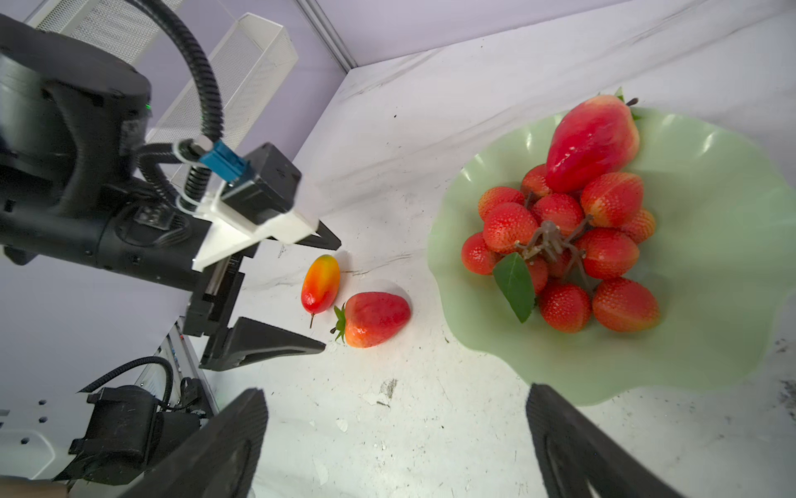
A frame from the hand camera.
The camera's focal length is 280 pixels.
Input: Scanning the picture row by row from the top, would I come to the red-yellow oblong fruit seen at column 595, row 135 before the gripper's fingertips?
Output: yes
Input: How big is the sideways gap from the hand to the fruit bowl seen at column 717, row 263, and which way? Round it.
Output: right: 8 inches
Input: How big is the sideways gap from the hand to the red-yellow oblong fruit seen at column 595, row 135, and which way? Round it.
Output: right: 6 inches
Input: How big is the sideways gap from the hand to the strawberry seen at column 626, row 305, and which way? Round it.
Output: right: 6 inches
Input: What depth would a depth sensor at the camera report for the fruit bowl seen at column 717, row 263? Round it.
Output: 7 inches
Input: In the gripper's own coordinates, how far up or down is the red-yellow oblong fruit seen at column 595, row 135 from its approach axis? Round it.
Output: up: 2 inches
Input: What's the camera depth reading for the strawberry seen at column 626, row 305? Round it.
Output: 7 inches
